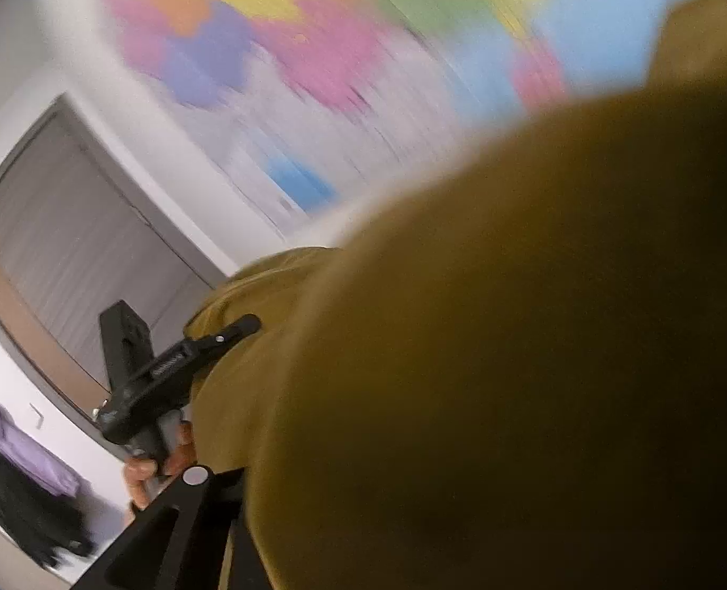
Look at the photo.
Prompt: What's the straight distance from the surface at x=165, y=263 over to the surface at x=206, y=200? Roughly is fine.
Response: It's about 50 cm.

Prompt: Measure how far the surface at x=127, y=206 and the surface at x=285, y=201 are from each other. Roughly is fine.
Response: About 96 cm.

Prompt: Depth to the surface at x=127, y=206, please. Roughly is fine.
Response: Around 98 cm.

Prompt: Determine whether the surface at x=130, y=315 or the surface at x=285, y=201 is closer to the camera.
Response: The surface at x=130, y=315 sits closer.

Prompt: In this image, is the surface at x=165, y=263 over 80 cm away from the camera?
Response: Yes.

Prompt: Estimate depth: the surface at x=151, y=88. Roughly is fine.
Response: I'd say 39 cm.

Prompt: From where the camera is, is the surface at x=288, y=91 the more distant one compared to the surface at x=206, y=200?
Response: No.

